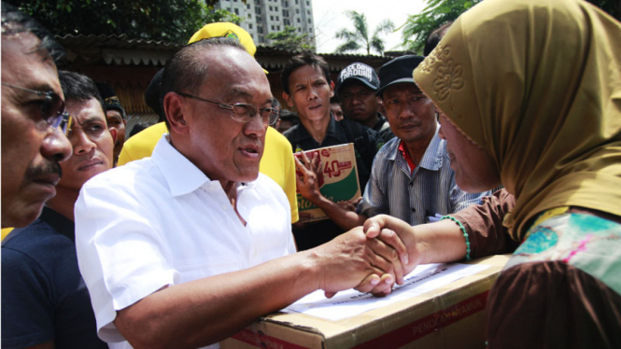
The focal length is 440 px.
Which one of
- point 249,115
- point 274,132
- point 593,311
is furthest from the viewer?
point 274,132

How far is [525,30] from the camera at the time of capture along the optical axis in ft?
4.28

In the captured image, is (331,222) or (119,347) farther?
(331,222)

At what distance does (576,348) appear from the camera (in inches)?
37.7

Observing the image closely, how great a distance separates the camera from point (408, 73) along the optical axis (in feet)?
10.4

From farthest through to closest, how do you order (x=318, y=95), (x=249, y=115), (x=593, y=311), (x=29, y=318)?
(x=318, y=95) > (x=249, y=115) > (x=29, y=318) > (x=593, y=311)

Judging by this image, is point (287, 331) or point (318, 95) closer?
point (287, 331)

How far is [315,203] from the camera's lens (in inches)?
131

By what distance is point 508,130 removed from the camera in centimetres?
133

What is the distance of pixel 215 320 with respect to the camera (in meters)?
1.39

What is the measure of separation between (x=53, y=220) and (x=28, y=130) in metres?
0.94

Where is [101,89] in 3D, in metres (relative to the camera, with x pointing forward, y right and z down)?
(3.92, -1.84, -0.75)

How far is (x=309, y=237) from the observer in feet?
11.7

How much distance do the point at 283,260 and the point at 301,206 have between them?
1844 millimetres

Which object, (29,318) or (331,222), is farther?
(331,222)

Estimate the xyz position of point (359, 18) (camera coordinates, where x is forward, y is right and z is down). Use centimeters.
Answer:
(4131, 451, -1454)

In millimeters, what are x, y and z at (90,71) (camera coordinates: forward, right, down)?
(7539, -3738, -1750)

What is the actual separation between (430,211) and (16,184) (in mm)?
2253

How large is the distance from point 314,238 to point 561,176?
8.22 ft

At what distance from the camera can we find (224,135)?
6.49 ft

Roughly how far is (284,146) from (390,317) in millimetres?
1943

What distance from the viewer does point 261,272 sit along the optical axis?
149 cm

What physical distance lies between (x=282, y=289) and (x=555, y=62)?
1.08 m
